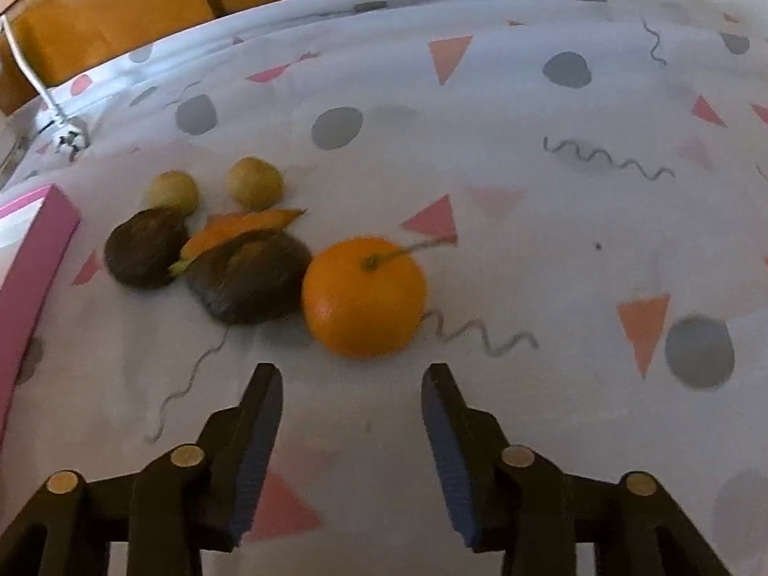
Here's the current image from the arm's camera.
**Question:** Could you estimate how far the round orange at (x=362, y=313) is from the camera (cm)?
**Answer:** 12.7 centimeters

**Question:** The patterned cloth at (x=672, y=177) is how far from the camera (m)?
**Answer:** 0.156 meters

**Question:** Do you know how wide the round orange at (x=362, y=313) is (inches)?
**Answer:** 1.5 inches

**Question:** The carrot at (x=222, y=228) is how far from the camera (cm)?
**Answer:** 18.5 centimeters

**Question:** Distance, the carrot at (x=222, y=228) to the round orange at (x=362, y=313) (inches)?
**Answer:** 3.5 inches

